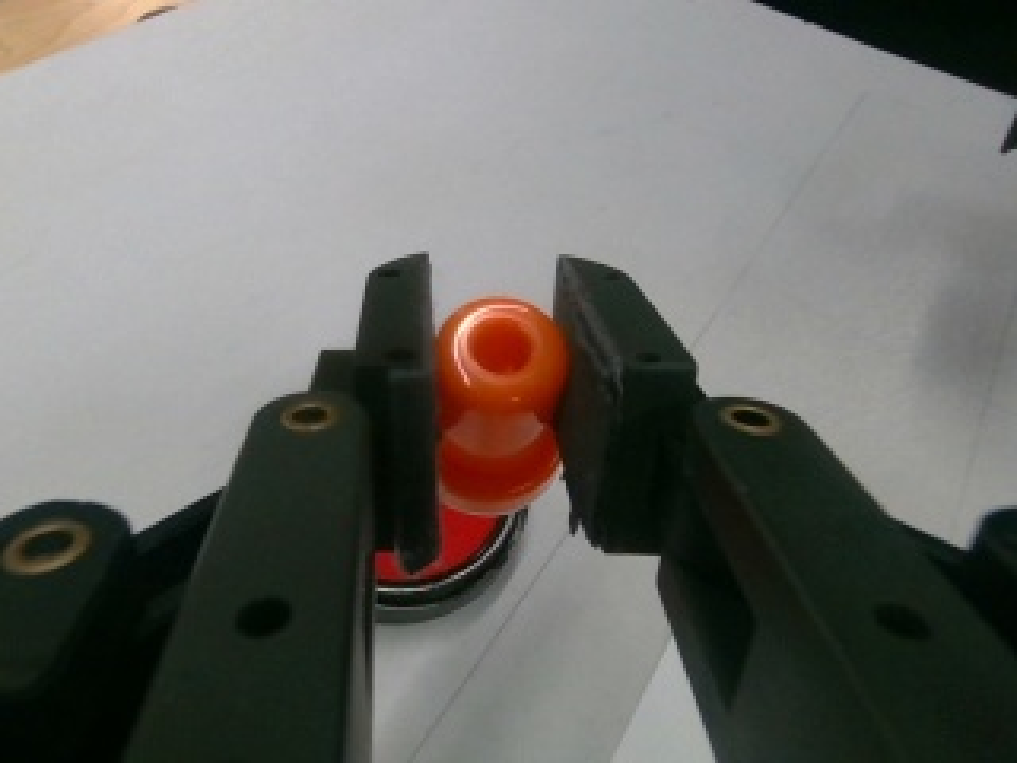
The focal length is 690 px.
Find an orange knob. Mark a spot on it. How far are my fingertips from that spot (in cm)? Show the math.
Where the fingertips would meet: pixel (475, 351), depth: about 10.8 cm
Orange knob: pixel (497, 341), depth: about 10.3 cm
Forward = object depth - fingertip depth = 10.3 - 10.8 = -0.5 cm
Right of the fingertips: about 0.3 cm
Down from the fingertips: about -0.1 cm
Total distance = sqrt(forward^2 + right^2 + down^2) = sqrt((-0.5)^2 + 0.3^2 + (-0.1)^2) = 0.6 cm
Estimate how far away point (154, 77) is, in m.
0.30
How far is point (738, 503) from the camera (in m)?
0.07
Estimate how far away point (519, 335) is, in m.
0.10
